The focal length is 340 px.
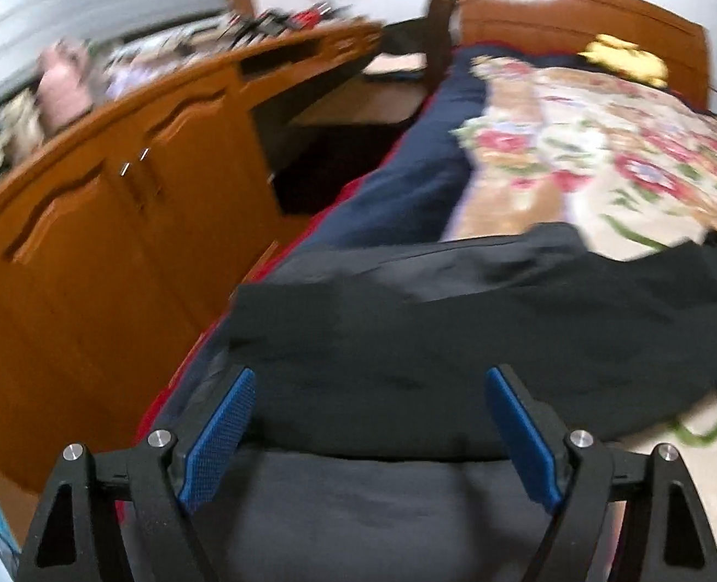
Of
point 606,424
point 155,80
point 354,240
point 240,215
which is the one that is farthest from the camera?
point 240,215

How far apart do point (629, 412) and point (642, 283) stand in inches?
4.34

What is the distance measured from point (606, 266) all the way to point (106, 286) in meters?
0.73

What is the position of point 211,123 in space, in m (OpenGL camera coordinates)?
(-0.339, 0.378, -0.652)

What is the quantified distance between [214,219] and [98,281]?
1.079ft

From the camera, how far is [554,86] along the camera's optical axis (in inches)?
33.09

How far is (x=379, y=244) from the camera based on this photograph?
353mm

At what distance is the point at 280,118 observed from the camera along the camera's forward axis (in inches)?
40.41

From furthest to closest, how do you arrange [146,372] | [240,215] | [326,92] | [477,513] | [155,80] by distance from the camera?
[326,92]
[240,215]
[146,372]
[155,80]
[477,513]

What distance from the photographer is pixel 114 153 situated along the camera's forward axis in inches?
18.11

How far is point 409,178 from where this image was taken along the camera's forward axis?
43.2 cm

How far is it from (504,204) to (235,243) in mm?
683

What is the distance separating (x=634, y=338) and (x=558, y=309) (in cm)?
6.7

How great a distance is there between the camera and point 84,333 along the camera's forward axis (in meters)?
0.48

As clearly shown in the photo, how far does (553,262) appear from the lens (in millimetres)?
204

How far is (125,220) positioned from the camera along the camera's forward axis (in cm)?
52.5

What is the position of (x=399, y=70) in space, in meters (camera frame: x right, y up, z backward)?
(0.153, 0.850, -1.099)

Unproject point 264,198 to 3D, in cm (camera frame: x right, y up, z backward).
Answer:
(-26.4, 25.6, -89.7)

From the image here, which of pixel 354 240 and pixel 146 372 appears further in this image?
pixel 146 372

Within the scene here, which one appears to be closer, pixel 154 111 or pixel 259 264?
pixel 154 111

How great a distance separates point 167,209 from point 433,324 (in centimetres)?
64.8

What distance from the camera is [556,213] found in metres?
0.35

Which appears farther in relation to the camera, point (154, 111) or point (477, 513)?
point (154, 111)
